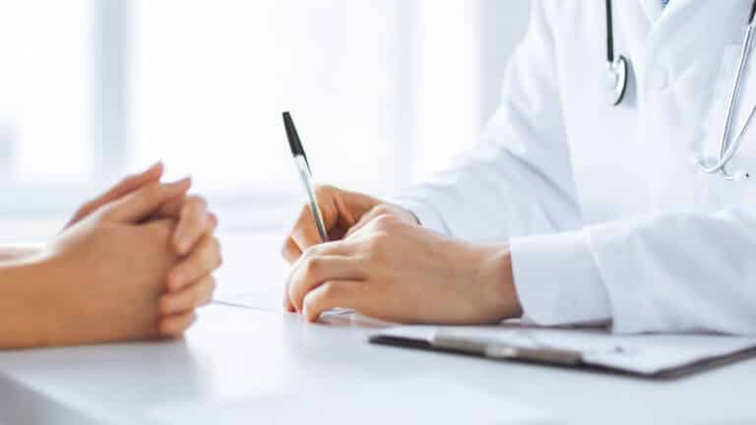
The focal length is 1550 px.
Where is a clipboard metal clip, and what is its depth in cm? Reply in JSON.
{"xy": [507, 350], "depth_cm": 91.8}
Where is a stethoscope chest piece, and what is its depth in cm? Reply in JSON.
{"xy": [616, 80], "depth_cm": 132.1}
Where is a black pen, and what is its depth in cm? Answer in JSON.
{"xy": [304, 173], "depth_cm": 121.0}
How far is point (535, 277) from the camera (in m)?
1.035
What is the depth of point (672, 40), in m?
1.241
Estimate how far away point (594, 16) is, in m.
1.389
